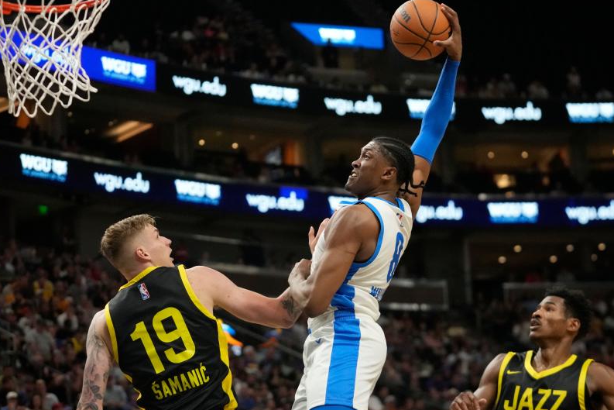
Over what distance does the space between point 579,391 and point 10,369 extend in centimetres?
788

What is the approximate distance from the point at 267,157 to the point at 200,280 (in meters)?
24.5

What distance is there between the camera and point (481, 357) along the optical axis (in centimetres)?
1990

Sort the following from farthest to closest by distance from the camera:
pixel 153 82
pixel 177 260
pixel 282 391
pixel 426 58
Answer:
pixel 153 82, pixel 177 260, pixel 282 391, pixel 426 58

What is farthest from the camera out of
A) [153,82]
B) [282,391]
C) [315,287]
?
[153,82]

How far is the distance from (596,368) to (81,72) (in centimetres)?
502

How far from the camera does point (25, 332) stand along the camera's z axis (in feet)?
42.2

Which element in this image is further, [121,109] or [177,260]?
[121,109]

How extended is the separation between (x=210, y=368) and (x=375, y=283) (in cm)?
82

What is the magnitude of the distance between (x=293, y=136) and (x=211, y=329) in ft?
78.0

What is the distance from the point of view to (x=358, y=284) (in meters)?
4.55

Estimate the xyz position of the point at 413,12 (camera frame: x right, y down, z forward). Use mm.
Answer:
(581, -1055, 5584)

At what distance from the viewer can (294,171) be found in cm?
2587

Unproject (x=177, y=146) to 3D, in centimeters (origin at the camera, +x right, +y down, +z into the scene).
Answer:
(-329, -148, 2609)

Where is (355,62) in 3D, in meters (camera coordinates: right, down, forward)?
(1.44, -4.21, 30.17)

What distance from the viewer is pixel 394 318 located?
870 inches

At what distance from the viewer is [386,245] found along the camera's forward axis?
15.0 feet

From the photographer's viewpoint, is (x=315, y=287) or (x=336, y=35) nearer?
(x=315, y=287)

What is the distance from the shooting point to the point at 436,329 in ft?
72.3

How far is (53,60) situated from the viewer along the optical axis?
7956 millimetres

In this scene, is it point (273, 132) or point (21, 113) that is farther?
point (273, 132)

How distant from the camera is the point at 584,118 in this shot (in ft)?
90.5

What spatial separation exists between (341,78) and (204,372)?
25.1 m
